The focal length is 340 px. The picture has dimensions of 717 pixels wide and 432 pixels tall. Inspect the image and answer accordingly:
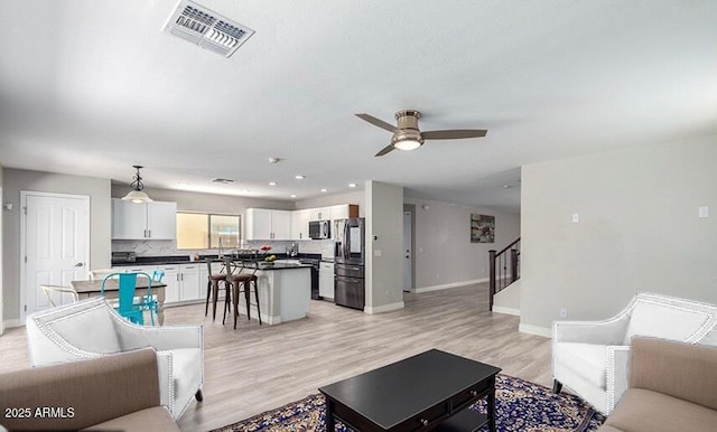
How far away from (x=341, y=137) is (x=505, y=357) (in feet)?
10.4

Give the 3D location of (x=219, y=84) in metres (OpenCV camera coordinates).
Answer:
(-1.01, -0.95, 2.46)

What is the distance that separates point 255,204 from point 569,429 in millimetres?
8101

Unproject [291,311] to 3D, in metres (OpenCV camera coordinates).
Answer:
(-1.12, 1.62, 5.75)

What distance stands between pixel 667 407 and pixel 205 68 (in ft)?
11.0

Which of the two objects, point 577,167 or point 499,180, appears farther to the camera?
point 499,180

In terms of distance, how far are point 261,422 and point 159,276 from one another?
124 inches

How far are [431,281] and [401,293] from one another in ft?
8.31

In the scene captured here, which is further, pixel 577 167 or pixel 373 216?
pixel 373 216

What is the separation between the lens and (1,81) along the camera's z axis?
7.78 feet

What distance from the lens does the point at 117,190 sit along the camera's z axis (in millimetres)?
6953

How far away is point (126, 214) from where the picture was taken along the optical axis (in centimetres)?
684

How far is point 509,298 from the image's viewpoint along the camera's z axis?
6.45 metres

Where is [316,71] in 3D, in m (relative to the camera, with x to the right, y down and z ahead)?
(-0.28, -0.97, 2.27)

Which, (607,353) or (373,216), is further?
(373,216)

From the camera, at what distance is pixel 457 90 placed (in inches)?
100

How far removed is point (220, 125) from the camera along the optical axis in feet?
11.0

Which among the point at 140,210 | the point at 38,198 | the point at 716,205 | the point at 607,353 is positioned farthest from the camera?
the point at 140,210

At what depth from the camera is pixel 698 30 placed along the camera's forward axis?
6.03 feet

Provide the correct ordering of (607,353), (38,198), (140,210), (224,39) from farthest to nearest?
(140,210) → (38,198) → (607,353) → (224,39)

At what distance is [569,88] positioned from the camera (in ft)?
8.30

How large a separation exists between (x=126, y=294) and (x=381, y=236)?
420cm

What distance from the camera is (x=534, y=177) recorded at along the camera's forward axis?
16.5 feet
